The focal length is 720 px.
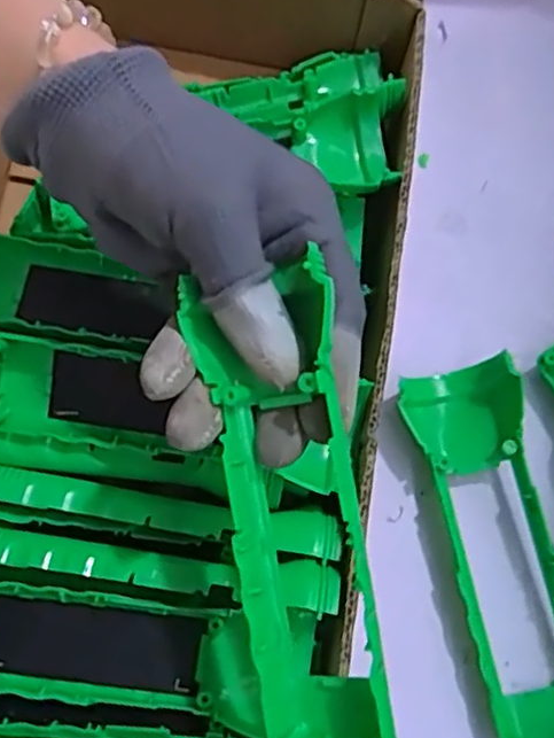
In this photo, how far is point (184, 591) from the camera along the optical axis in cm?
29.6

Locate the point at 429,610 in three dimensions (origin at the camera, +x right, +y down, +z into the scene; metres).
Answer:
(0.066, 0.104, 0.306)

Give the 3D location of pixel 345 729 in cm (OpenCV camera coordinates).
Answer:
(2.3, 11.9, 23.4)

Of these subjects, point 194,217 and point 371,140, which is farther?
point 371,140

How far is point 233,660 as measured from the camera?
0.30 meters

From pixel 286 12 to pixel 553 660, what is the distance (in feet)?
1.12

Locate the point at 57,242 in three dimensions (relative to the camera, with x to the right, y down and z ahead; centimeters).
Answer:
(-9.9, -5.7, 33.4)

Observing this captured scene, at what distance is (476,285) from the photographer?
1.156 feet

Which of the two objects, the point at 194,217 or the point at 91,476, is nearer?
the point at 194,217

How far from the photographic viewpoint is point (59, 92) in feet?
0.72

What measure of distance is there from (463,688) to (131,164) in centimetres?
24.1

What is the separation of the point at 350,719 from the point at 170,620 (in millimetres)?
100

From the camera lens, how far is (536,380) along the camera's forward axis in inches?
13.07

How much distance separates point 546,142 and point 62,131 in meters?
0.25

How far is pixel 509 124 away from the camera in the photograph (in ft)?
1.21

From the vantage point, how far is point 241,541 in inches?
9.18

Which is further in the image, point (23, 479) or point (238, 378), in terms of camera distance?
point (23, 479)

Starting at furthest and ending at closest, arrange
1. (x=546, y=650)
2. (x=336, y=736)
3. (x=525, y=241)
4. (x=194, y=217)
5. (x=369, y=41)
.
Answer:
(x=369, y=41) → (x=525, y=241) → (x=546, y=650) → (x=336, y=736) → (x=194, y=217)

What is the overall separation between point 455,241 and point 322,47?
133 mm

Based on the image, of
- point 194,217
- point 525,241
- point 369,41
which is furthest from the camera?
point 369,41

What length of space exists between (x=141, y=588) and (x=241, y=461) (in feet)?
0.31

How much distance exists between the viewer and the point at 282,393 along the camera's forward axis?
0.24 metres

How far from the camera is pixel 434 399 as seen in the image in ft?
1.06
